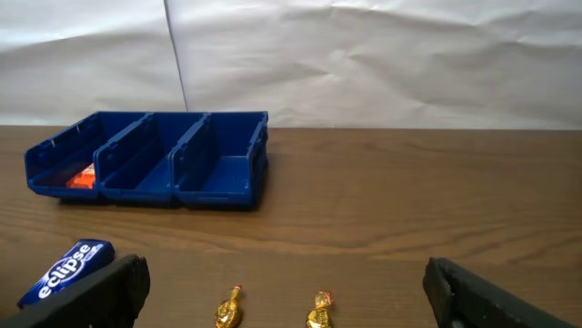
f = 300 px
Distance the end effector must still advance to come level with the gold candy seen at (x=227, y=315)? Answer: Roughly 9.0 centimeters
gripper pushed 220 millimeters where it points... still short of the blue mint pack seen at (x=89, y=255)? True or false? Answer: False
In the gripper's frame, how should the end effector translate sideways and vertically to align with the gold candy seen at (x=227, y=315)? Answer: Left 5.5 centimeters / down 16.0 centimeters
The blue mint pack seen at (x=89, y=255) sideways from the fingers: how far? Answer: Left 20.3 centimeters
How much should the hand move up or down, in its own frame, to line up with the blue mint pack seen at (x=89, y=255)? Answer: Down 14.5 centimeters
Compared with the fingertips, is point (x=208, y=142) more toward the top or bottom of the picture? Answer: Top
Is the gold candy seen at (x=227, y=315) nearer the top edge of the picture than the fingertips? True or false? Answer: False
